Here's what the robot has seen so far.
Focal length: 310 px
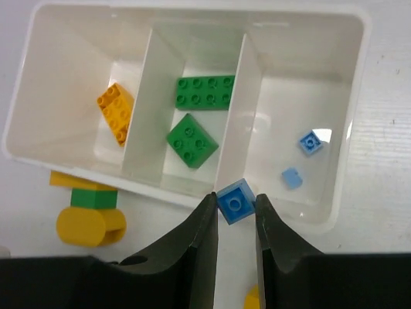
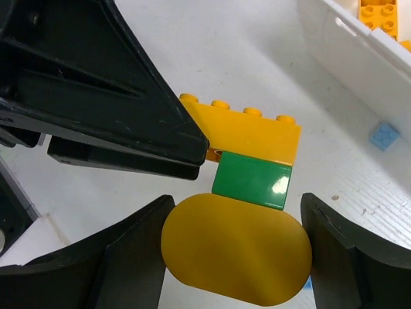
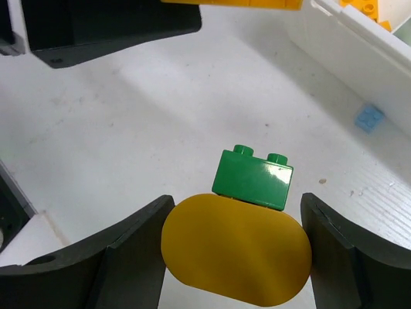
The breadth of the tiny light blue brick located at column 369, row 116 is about 1.8 cm.
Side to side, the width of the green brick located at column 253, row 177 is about 1.9 cm.
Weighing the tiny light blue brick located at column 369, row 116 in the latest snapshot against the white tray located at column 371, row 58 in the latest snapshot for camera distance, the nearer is the white tray.
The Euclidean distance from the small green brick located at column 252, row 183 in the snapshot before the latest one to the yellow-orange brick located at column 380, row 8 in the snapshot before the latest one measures 22.3 cm.
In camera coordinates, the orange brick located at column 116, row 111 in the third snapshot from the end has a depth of 31.6 cm.
